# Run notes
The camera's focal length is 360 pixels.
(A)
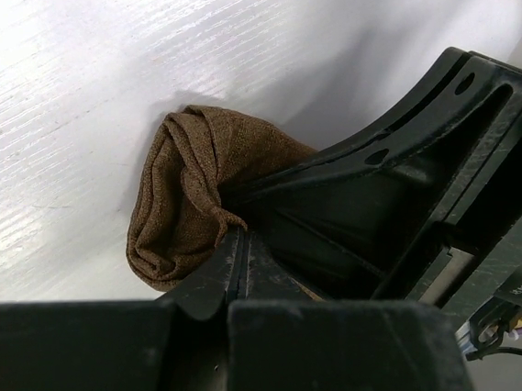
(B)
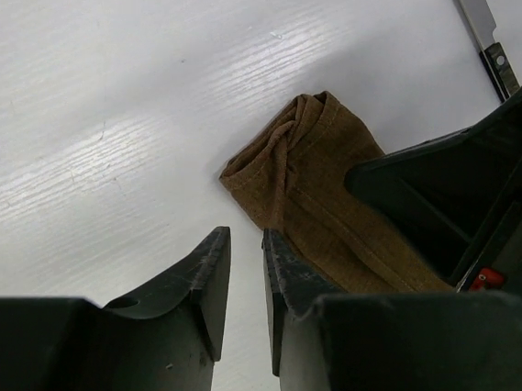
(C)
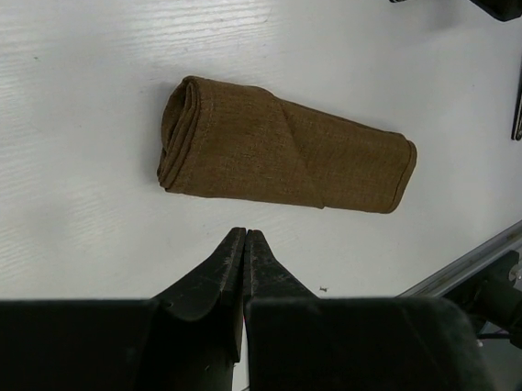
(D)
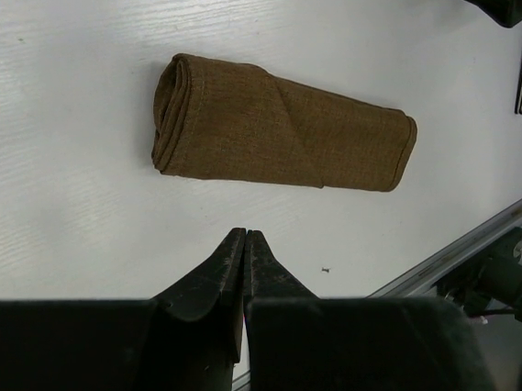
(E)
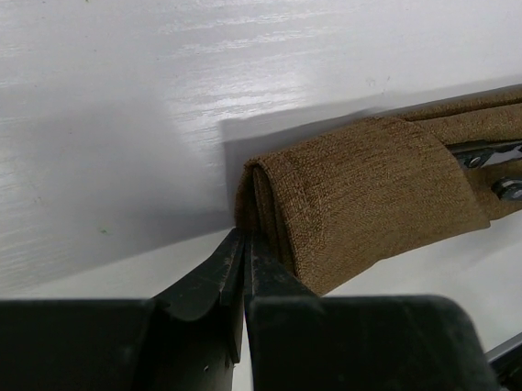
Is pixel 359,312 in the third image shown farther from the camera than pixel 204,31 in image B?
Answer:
no
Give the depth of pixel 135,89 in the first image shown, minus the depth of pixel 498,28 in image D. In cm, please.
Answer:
-27.4 centimetres
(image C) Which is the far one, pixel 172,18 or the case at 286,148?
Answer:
the case at 286,148
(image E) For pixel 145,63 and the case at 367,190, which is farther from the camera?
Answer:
the case at 367,190
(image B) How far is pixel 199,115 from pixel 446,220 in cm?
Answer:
15.1 centimetres
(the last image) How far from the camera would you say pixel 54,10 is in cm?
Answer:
9.2 centimetres
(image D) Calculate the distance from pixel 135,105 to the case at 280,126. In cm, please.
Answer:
10.7 centimetres
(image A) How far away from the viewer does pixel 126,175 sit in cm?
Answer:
15.0 centimetres
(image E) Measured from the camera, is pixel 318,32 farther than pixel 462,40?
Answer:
no
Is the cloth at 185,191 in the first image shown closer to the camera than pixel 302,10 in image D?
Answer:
yes
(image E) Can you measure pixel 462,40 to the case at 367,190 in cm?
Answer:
8.4 centimetres
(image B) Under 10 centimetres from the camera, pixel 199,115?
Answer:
no
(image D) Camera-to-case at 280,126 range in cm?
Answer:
27.9 centimetres
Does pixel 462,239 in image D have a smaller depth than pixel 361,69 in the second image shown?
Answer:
no
